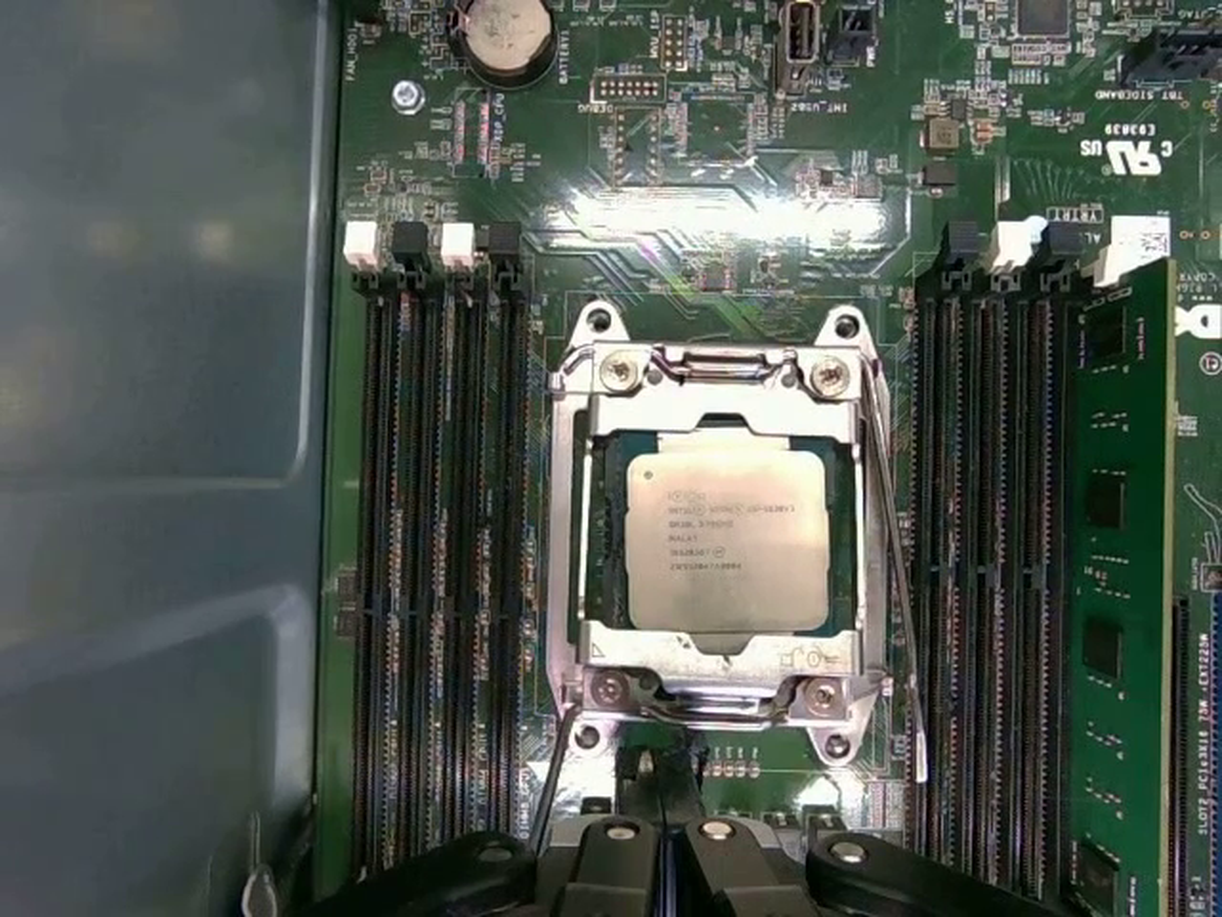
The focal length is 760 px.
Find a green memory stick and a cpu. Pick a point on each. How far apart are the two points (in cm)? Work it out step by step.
Green memory stick: at (1117, 575), depth ≈ 14.9 cm
Cpu: at (734, 532), depth ≈ 16.3 cm
Offset across the image ≈ 7.5 cm
Depth offset = 16.3 − 14.9 = 1.4 cm
Straight-line distance = √(offset across the image² + depth offset²) = √(7.5² + 1.4²) = 7.6 cm
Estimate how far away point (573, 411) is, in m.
0.172
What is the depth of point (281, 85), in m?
0.154
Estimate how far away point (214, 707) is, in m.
0.141
